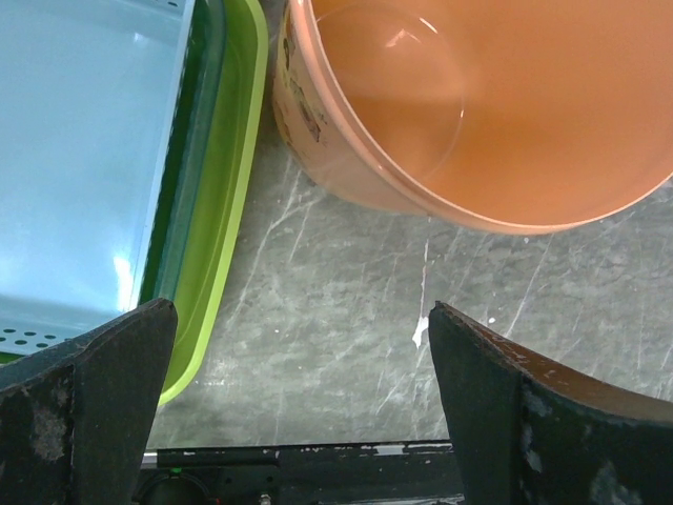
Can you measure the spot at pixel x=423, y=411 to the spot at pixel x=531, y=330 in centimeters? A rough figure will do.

15

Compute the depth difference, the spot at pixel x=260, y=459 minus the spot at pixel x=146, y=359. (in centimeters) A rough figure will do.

33

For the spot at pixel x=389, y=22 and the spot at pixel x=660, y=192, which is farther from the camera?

spot at pixel x=660, y=192

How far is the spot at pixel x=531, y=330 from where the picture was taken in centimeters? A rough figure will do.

51

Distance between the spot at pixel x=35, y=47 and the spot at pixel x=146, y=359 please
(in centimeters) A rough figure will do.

33

